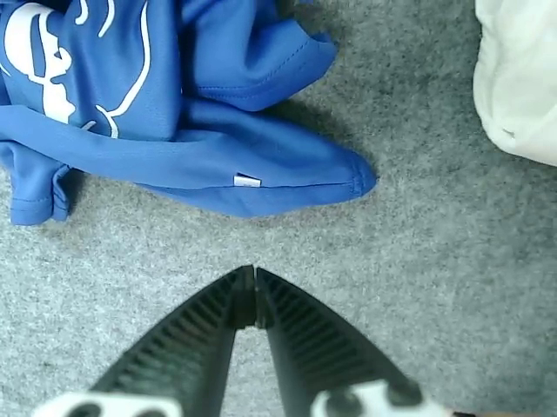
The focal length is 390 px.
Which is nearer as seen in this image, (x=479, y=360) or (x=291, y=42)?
(x=291, y=42)

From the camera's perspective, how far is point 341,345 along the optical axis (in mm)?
93

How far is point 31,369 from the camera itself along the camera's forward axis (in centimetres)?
29.0

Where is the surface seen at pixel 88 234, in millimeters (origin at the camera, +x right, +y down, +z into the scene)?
(-125, 16, 260)

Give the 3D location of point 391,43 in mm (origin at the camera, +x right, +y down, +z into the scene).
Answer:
(60, -88, 210)

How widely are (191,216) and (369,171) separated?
4.44 inches

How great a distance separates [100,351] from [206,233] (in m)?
0.12

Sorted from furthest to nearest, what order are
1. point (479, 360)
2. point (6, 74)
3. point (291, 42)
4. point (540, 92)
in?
1. point (479, 360)
2. point (6, 74)
3. point (540, 92)
4. point (291, 42)

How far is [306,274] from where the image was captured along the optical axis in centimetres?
24.6

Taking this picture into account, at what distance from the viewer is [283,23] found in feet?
0.57

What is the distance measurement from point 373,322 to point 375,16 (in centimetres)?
17.8

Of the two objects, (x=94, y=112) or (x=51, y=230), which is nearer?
(x=94, y=112)

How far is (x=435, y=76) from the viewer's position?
21.1cm

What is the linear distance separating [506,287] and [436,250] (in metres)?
0.05

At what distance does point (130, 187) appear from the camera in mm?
249

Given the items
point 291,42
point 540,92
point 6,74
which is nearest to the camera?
point 291,42

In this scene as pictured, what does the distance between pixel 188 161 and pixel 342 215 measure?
0.10 meters

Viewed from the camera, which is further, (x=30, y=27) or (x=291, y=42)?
(x=30, y=27)

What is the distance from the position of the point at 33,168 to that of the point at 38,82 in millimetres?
49

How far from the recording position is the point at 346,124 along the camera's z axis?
0.731 ft

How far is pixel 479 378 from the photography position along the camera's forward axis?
0.24 meters

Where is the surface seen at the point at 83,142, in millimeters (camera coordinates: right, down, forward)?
(-93, -33, 189)

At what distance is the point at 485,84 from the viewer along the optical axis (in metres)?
0.21
